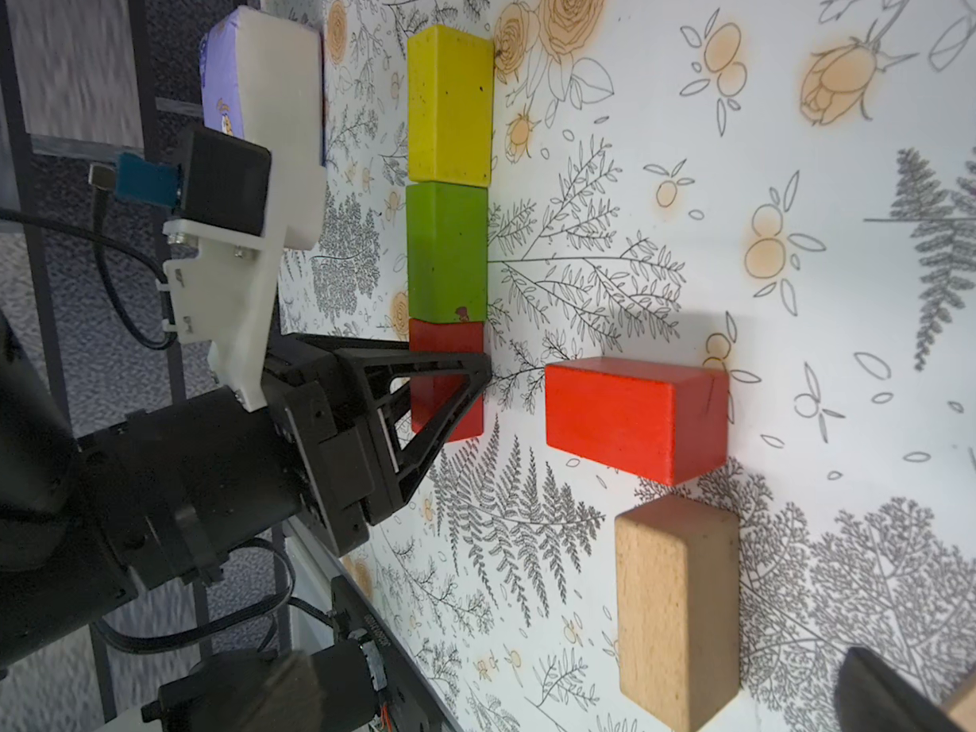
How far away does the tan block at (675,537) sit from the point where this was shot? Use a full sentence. Looking through the camera, the tan block at (675,537) is about 15.9 cm away.
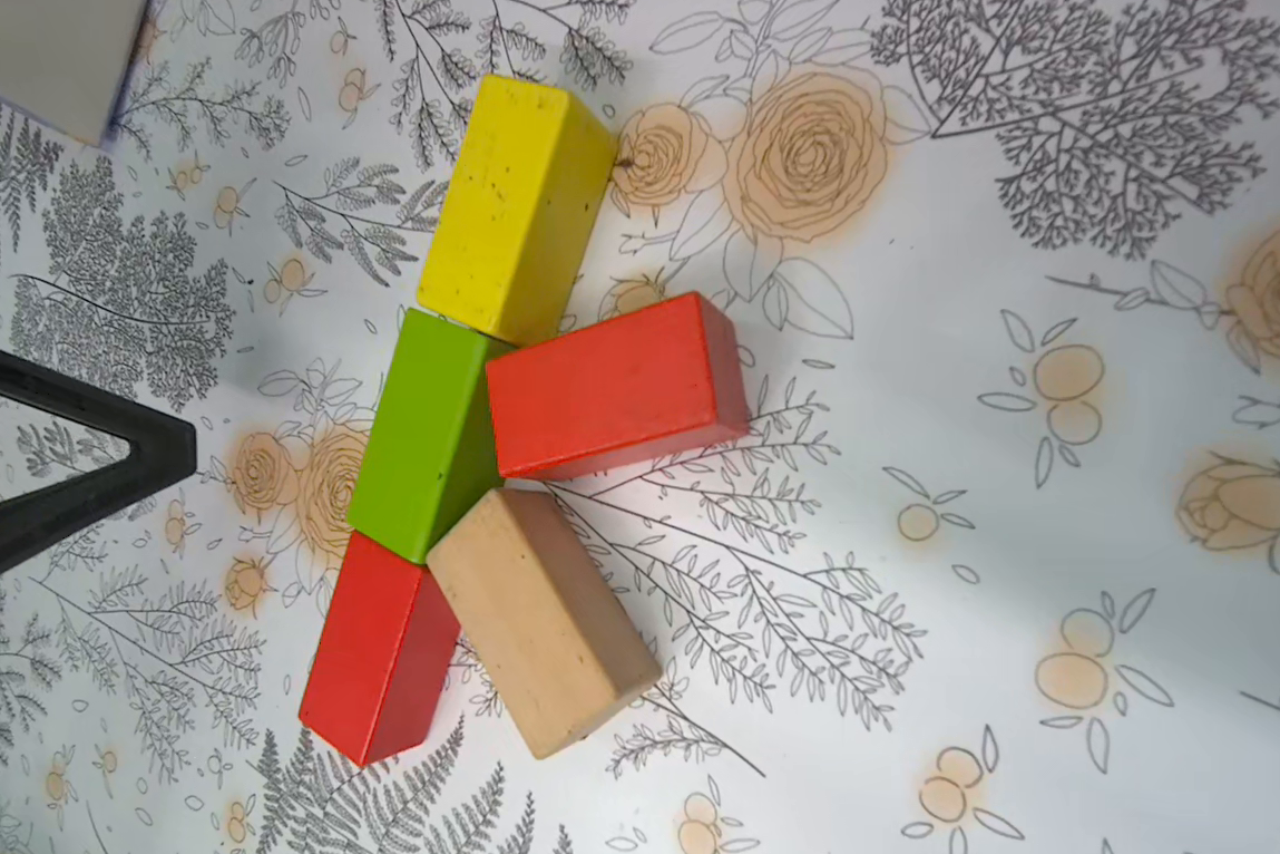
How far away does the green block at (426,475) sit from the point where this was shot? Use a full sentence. Looking through the camera, the green block at (426,475) is about 20.4 cm away.
